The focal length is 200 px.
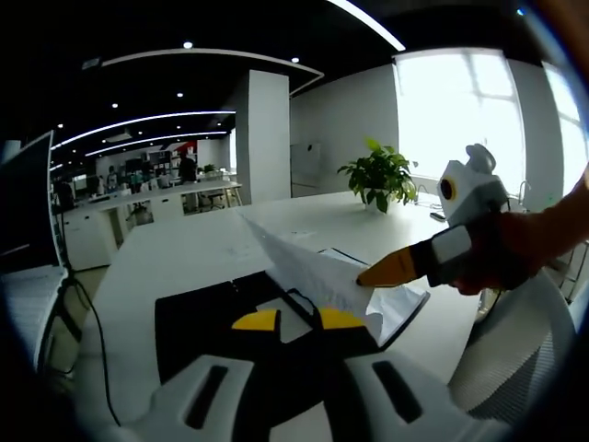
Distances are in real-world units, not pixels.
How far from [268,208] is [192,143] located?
6.261 meters

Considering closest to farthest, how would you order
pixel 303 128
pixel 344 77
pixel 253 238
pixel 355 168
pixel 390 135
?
pixel 253 238, pixel 355 168, pixel 390 135, pixel 344 77, pixel 303 128

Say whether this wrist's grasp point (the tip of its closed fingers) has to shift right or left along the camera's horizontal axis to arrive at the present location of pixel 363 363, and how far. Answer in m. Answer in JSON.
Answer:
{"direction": "right", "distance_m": 0.021}

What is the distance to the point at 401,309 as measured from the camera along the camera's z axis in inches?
11.06

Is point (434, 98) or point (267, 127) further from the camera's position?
point (267, 127)

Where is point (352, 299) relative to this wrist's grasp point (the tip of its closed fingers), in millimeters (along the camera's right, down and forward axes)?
(47, 12, 43)

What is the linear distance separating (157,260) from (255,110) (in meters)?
2.780

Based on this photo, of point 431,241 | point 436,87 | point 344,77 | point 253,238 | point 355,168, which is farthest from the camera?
point 344,77

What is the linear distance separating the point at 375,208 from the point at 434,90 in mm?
2148

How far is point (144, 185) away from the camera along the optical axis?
4.099m

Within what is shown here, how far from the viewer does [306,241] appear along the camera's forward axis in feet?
2.050

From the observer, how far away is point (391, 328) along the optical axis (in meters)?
0.247

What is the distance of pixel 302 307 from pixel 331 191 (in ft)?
10.287

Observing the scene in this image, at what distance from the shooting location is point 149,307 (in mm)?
287

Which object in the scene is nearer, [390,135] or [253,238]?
[253,238]

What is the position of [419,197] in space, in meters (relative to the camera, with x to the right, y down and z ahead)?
(1.052, -0.203, 1.421)

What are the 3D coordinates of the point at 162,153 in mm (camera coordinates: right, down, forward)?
(-3426, -1729, 3858)

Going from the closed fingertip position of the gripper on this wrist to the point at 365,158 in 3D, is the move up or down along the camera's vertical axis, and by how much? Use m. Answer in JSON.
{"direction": "up", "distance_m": 0.357}

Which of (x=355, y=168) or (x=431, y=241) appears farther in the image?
(x=355, y=168)

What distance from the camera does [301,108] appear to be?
3651mm

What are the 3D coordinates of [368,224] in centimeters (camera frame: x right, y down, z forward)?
(30.3, 1.3, 78.2)

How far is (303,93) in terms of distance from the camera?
11.595 feet

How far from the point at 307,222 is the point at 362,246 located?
297 mm

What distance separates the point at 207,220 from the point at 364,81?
3047mm

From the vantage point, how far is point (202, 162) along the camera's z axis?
233.27 inches

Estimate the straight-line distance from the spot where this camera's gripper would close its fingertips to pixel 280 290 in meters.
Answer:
0.274

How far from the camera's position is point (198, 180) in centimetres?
411.7
